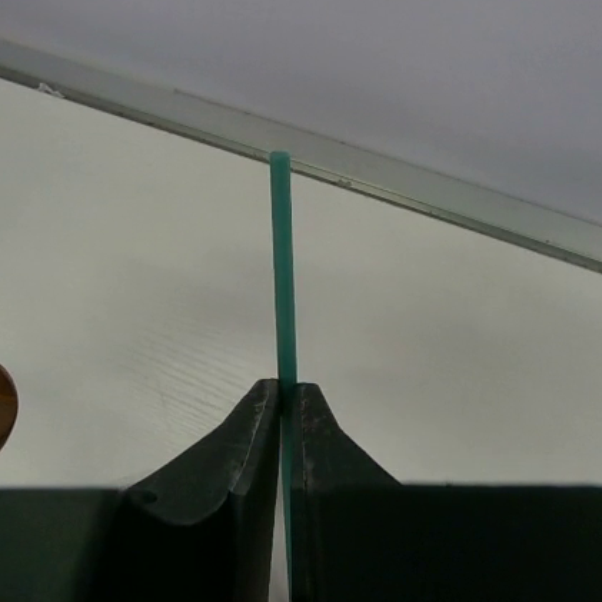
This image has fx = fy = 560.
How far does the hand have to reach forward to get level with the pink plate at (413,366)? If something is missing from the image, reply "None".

None

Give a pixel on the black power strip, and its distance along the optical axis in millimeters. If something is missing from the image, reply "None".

None

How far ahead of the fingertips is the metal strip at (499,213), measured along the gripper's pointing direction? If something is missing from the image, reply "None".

152 millimetres ahead.

